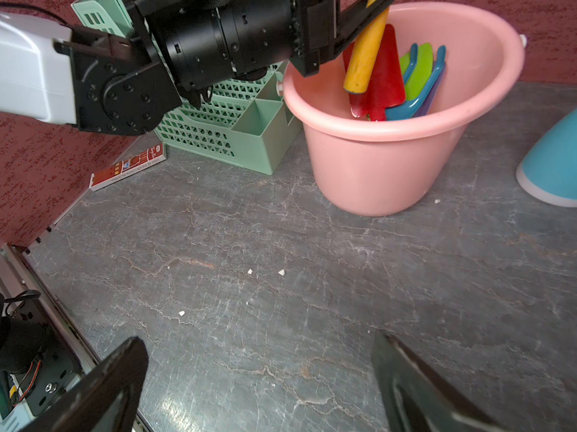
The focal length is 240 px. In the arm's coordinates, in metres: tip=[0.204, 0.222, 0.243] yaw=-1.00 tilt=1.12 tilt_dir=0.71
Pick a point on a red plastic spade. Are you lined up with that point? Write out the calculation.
Red plastic spade: pixel (387, 75)
Spot straight below the gripper: (314, 387)
Gap right in the image ~ 0.143 m
Gap up in the image ~ 0.298 m
Image right, in the arm's axes = (cos(yaw), sin(yaw)) = (cos(-1.00), sin(-1.00)) = (0.540, -0.841)
Image up, in the arm's axes = (-sin(yaw), cos(yaw)) = (0.841, 0.540)
Move = gap right * image right + gap up * image up = 0.143 * (0.540, -0.841) + 0.298 * (0.841, 0.540) = (0.328, 0.041) m
Target = tip + move = (0.204, 0.222) + (0.328, 0.041) = (0.532, 0.263) m
Distance to move = sqrt(0.328**2 + 0.041**2) = 0.331 m
Lined up (within 0.02 m)? 0.331 >= 0.02, so no
